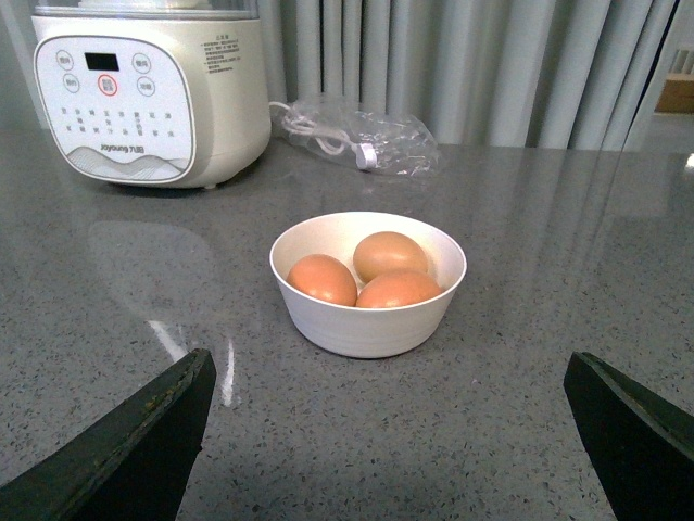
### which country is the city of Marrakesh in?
Marrakesh is in Morocco.

### Depth check: which is nearer the camera, point column 180, row 39 or the bowl at column 368, row 319?
the bowl at column 368, row 319

### Point column 477, row 66 — depth (centimetres)? Round it.
64 centimetres

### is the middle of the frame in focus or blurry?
It's in focus, with the central area looking reasonably sharp.

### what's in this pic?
A white bowl holding three brown eggs sits on a speckled grey countertop, with a white kitchen appliance and a clear plastic bag behind it and dark gripper fingers at the lower edges.

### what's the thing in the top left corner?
a white kitchen appliance with a control panel

